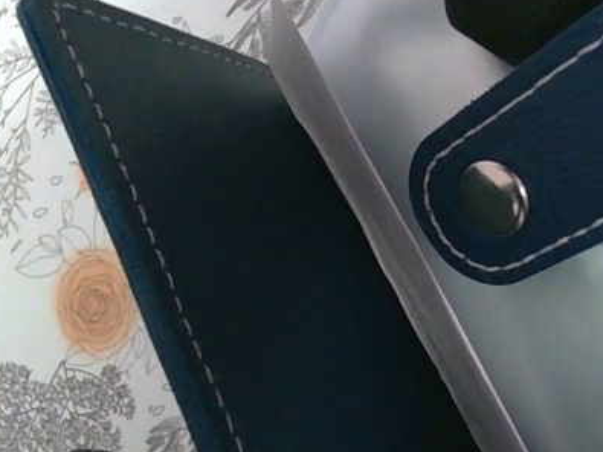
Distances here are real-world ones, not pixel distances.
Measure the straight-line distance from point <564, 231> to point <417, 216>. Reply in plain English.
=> The direct distance between point <564, 231> and point <417, 216> works out to 0.8 inches.
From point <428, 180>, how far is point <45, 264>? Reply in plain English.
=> The vector from point <428, 180> to point <45, 264> has a length of 9.3 inches.
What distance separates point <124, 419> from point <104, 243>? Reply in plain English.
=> Going straight from point <124, 419> to point <104, 243> covers 2.7 inches.
